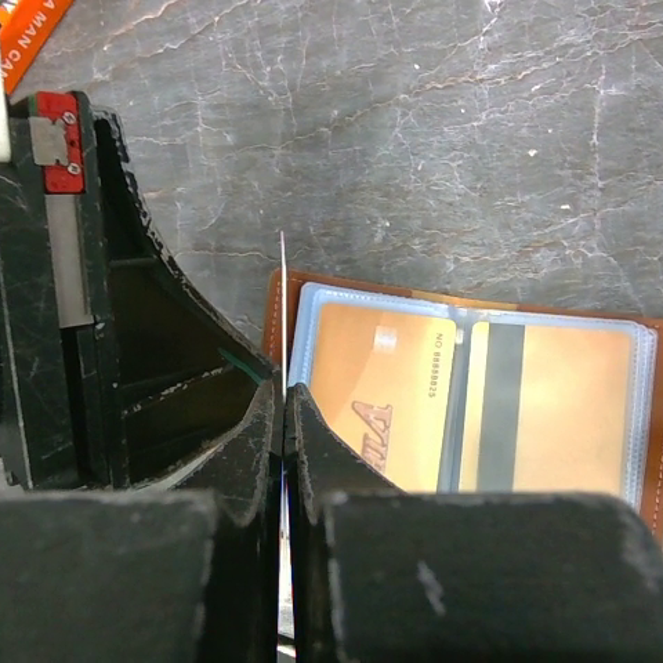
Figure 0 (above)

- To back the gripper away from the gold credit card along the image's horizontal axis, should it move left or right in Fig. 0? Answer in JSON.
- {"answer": "left"}
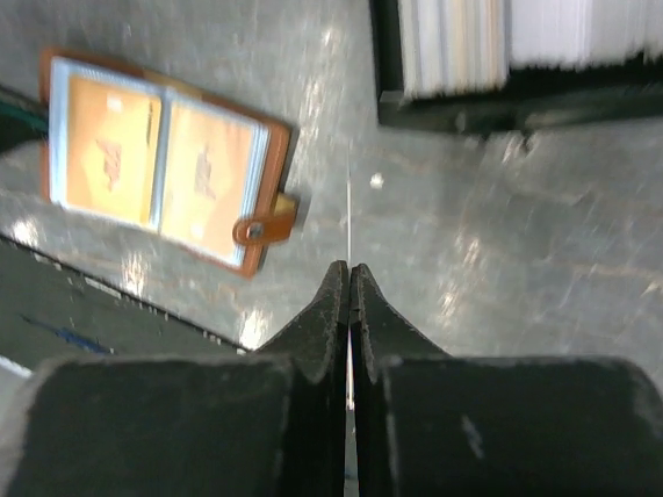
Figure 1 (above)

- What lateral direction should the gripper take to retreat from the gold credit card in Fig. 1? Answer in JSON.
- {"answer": "right"}
